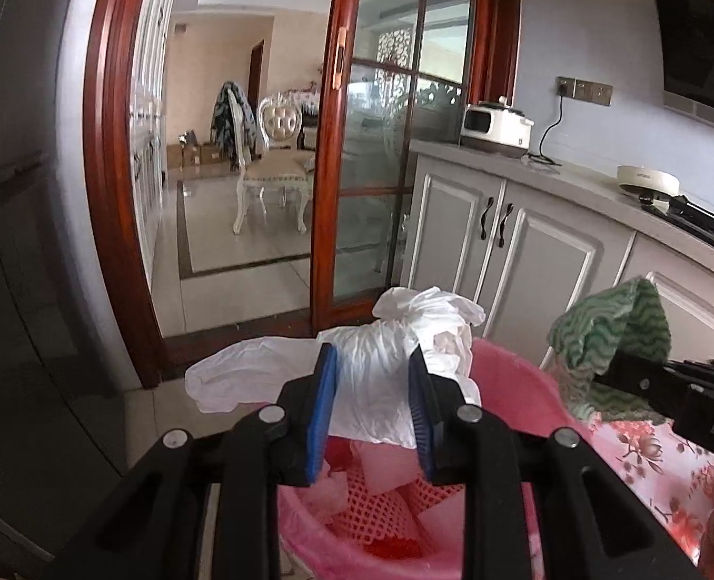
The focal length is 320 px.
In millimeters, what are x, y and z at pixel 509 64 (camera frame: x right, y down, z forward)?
(674, -1005, 1075)

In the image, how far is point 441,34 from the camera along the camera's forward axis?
1013mm

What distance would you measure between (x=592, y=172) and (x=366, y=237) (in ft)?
3.19

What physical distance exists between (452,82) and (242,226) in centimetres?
185.1

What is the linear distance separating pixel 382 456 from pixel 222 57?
555.9cm

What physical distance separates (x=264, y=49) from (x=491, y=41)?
4.05 metres

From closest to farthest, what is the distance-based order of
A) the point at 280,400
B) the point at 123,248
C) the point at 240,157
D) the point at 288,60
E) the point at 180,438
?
the point at 180,438 → the point at 280,400 → the point at 123,248 → the point at 240,157 → the point at 288,60

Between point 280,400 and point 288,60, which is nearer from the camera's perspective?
point 280,400

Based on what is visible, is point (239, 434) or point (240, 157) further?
point (240, 157)

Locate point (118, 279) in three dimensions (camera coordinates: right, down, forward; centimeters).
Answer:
(-71.7, -2.2, 78.4)

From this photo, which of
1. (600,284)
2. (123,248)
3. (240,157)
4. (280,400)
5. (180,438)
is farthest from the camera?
(240,157)

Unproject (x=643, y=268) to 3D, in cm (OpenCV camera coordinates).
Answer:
(60.3, -3.7, 48.5)

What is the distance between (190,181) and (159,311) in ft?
10.01

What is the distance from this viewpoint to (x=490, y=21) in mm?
1007

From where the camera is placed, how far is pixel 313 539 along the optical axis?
13.7 cm

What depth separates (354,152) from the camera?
112.0 centimetres

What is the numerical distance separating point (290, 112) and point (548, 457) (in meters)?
3.53

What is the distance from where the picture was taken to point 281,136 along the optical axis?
298.7cm

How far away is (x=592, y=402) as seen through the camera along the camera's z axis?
0.13 m

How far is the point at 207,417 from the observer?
3.011 ft

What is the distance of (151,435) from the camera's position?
0.80 metres

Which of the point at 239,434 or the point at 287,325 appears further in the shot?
the point at 287,325

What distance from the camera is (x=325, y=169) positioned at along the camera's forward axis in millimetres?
1034
